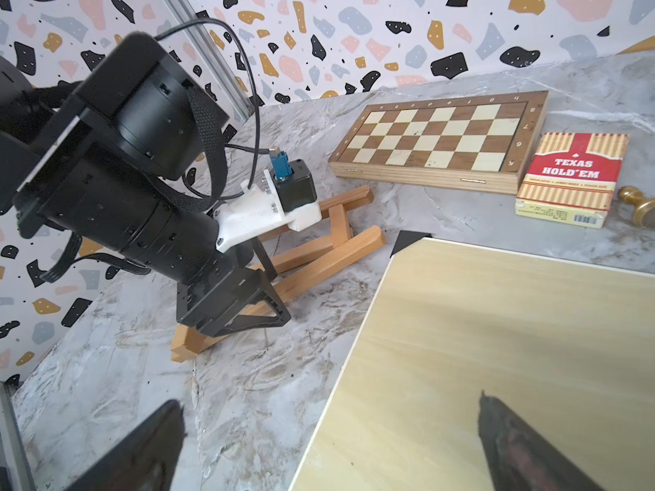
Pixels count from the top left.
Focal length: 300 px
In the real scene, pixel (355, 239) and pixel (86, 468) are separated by 0.379 metres, point to point.
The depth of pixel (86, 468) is 0.337 metres.
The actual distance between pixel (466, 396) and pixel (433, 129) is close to 0.281 metres.
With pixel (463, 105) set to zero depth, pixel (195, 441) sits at -0.072 metres.
